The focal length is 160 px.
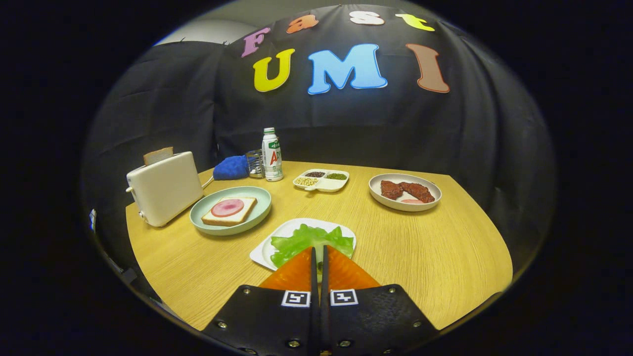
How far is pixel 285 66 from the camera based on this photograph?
66.3cm

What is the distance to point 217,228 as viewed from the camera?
0.267 metres

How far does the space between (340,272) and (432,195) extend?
38.7 cm

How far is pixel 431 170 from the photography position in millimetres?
578

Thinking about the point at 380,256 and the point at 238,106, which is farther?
the point at 238,106

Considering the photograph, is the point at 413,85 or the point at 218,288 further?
the point at 413,85

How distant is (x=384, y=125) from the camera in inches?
23.33

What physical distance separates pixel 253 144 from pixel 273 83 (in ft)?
1.463

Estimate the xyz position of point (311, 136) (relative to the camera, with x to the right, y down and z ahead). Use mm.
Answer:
(-50, -264, 741)

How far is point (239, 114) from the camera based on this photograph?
0.895m

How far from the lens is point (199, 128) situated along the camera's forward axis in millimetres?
857

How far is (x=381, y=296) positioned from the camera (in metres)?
0.059

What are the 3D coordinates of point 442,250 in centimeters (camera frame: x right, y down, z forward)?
(20.8, 13.1, 19.9)

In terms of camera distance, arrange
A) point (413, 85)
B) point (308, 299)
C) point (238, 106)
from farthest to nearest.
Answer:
1. point (238, 106)
2. point (413, 85)
3. point (308, 299)

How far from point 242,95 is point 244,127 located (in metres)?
0.273

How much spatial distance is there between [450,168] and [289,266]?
735 millimetres

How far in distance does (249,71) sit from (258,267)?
123.9 centimetres

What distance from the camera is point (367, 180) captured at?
0.531 metres

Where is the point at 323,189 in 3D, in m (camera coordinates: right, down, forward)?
(0.003, 0.015, 0.440)

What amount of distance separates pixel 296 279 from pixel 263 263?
128mm

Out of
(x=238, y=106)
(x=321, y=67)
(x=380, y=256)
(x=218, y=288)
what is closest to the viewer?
(x=218, y=288)

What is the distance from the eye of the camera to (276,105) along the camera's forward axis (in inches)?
30.17

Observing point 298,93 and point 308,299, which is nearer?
point 308,299
